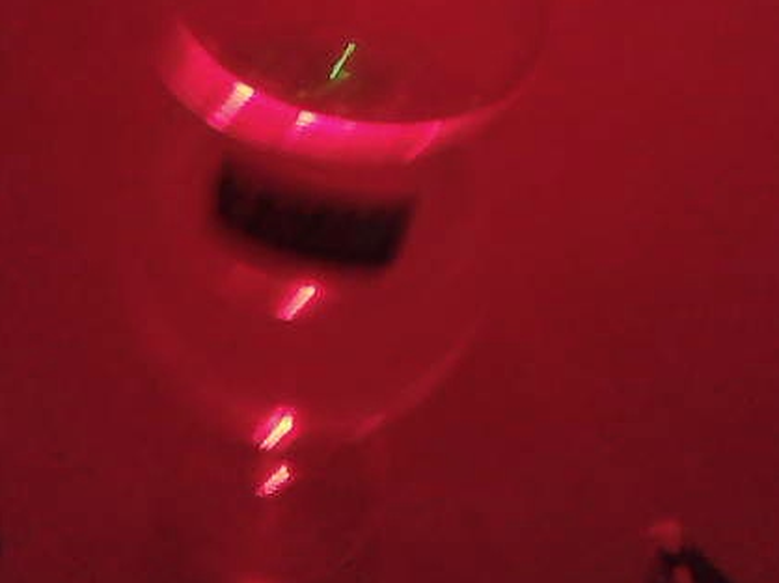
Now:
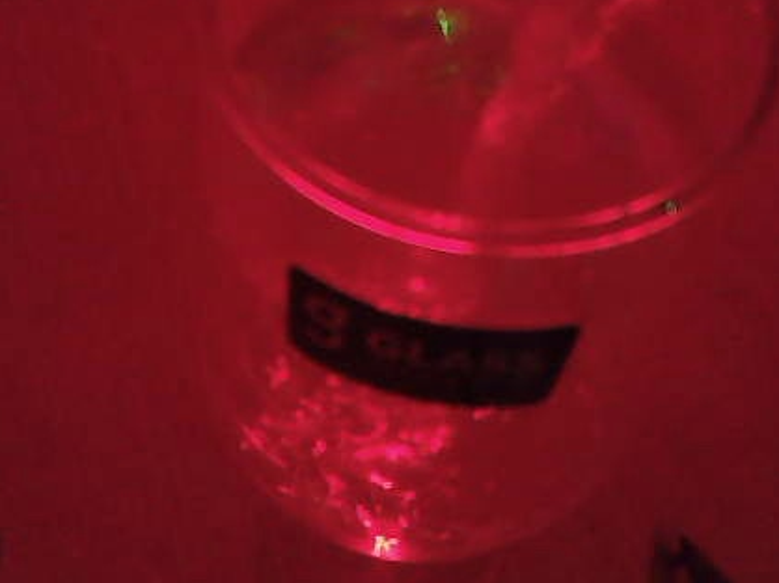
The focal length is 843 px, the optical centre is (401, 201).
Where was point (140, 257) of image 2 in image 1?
[54, 257]
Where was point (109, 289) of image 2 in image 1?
[22, 285]
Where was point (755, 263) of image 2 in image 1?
[602, 277]
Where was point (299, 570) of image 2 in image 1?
[193, 534]
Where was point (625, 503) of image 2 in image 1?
[485, 475]
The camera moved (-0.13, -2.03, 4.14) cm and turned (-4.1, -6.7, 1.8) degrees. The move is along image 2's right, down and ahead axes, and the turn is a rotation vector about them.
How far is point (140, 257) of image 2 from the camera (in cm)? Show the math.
Match in image 1: (54, 257)
Lens distortion: small
With the camera's turn undone = (54, 257) rotated by (4.1, 6.7, -1.8) degrees = (166, 204)
Parallax in y = 204 - 257 = -53 px
Pixels from centre = 204 - 201 = 3 px
Depth = (focal length * move down - pixels from centre * move ahead) / parallax = (843 * (-2.03) - 3 * 4.14) / (-53) = (-1711.29 - 12.42) / (-53) = -1723.71 / (-53) = 32.5 cm
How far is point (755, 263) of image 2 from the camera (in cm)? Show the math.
Match in image 1: (602, 277)
Lens distortion: small
With the camera's turn undone = (602, 277) rotated by (4.1, 6.7, -1.8) degrees = (710, 210)
Parallax in y = 210 - 263 = -53 px
Pixels from centre = 210 - 201 = 9 px
Depth = (focal length * move down - pixels from centre * move ahead) / parallax = (843 * (-2.03) - 9 * 4.14) / (-53) = (-1711.29 - 37.26) / (-53) = -1748.55 / (-53) = 33.0 cm
